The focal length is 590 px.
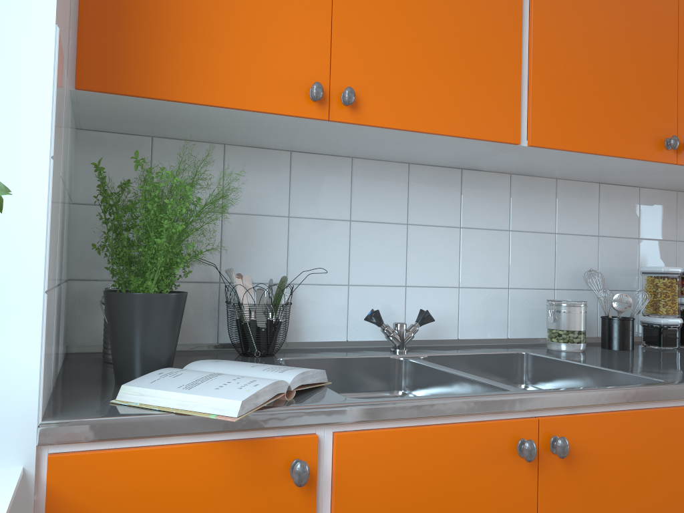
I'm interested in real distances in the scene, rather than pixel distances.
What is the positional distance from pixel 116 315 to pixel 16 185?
1.05 ft

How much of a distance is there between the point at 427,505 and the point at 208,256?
0.84 meters

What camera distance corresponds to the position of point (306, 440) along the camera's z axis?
945 millimetres

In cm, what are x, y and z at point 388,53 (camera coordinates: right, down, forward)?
(15, -45, 136)

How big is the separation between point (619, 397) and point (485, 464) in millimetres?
334

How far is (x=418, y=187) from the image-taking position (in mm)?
1795

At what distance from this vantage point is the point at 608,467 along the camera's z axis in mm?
1166

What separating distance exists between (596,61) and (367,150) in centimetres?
65

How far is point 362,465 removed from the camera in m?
0.98

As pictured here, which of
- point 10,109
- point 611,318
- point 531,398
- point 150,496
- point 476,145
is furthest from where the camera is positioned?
point 611,318

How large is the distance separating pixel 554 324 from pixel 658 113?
0.66 metres

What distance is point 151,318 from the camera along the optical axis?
3.43ft

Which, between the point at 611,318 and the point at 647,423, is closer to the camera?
the point at 647,423

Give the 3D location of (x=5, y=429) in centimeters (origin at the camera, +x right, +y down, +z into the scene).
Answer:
(-43, 24, 79)

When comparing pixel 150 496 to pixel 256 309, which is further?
pixel 256 309

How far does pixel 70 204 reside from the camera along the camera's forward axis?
1349 millimetres

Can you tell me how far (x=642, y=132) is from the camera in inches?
64.6

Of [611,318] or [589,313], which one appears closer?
[611,318]

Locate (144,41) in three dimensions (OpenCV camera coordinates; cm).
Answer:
(-36, -41, 117)

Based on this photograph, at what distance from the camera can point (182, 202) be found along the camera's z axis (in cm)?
109

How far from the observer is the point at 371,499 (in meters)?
0.98

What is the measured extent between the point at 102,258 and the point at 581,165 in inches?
53.7

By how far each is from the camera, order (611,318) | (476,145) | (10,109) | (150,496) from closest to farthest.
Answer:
(10,109)
(150,496)
(476,145)
(611,318)
